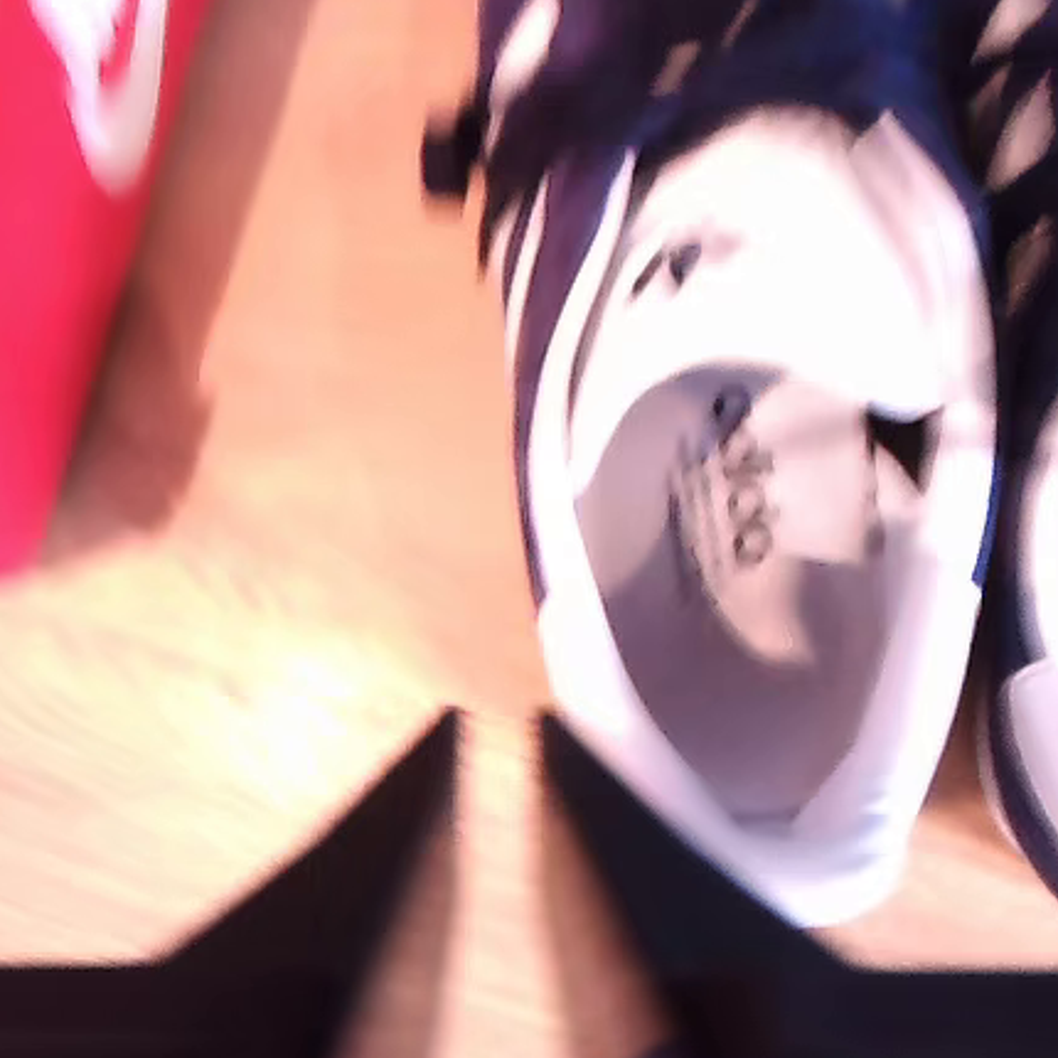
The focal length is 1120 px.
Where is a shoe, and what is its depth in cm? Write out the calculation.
Pixel: (729, 227)
Endpoints: (515, 448), (992, 349)
Span in the image = √((992 − 515)² + (448 − 349)²) = 487 px
Physical span ≈ 7.9 cm
Depth = focal length × physical span ÷ span in the image = 1120 × 7.9 ÷ 487 = 18.2 cm
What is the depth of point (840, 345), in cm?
16.6
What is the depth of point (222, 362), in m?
0.291
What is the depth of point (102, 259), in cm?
26.9
